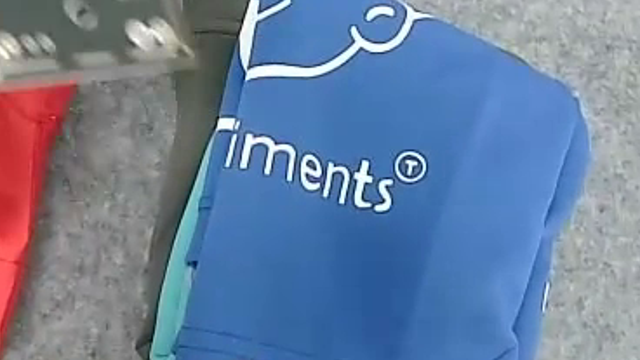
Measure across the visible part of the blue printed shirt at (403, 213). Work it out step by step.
Physical size ~ 13.9 cm
Edge pixels: (206, 156), (552, 257)
Apparent size = sqrt((552 - 206)**2 + (257 - 156)**2) = 360 px
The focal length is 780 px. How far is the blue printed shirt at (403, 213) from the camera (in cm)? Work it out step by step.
Distance from the camera = focal length * physical size / apparent size = 780 * 13.9 / 360 = 30.1 cm
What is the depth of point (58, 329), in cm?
29.8
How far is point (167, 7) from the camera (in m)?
0.142
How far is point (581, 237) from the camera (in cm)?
39.8
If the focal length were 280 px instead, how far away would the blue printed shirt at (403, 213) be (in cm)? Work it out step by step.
Distance from the camera = focal length * physical size / apparent size = 280 * 13.9 / 360 = 10.8 cm
